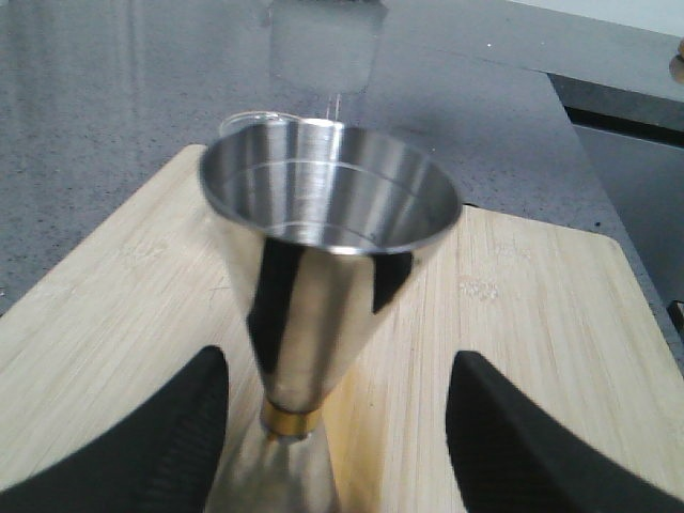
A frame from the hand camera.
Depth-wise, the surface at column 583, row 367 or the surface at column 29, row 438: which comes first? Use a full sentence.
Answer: From the camera's viewpoint, the closer of the surface at column 583, row 367 and the surface at column 29, row 438 is the surface at column 29, row 438.
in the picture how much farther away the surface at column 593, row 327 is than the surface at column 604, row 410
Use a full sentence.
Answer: From the camera, the surface at column 593, row 327 is more distant than the surface at column 604, row 410 by 4.2 centimeters.
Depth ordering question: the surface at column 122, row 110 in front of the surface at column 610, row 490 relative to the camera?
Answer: no
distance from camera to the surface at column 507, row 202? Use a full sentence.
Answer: In camera coordinates, the surface at column 507, row 202 has a depth of 39.0 centimeters.
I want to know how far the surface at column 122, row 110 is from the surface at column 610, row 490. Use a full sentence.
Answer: Taking depth into account, the surface at column 122, row 110 and the surface at column 610, row 490 are 42.1 centimeters apart.
